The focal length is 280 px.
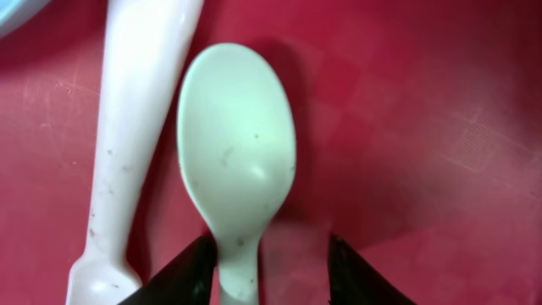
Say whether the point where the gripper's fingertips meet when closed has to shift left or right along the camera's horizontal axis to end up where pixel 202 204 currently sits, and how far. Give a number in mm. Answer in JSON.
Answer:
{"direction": "left", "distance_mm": 18}

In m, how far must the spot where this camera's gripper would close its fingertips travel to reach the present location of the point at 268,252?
0.005

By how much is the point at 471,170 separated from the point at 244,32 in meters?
0.085

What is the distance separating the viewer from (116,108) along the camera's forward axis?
0.237 ft

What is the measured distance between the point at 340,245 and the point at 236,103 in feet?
0.171

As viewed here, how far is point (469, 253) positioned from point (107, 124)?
129 mm

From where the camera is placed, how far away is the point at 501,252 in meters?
0.101

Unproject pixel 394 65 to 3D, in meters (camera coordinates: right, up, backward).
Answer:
(0.036, 0.025, -0.079)

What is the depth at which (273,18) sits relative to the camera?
7.5 cm

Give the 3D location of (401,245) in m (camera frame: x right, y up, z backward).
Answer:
(0.047, -0.033, -0.099)

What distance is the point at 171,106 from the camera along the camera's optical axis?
0.078 m

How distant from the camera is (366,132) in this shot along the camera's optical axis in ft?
0.281

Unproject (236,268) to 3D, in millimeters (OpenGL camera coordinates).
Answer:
(-11, -37, -87)

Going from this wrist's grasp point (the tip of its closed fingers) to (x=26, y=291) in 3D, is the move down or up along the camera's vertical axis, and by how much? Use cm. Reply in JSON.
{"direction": "down", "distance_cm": 2.0}

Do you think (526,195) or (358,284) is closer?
(358,284)

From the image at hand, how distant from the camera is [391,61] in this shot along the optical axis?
79mm

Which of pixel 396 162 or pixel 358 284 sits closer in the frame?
pixel 358 284

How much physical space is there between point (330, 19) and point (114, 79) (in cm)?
6.0

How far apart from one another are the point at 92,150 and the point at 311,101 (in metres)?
0.071

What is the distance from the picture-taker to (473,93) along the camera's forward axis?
0.082 meters

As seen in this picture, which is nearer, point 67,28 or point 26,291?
point 67,28

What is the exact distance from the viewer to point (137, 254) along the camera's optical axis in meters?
0.100

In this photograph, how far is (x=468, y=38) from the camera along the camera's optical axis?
77mm

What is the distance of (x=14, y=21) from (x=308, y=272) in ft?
0.390

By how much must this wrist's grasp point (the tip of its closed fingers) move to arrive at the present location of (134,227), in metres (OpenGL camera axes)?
(-0.047, 0.008, -0.001)
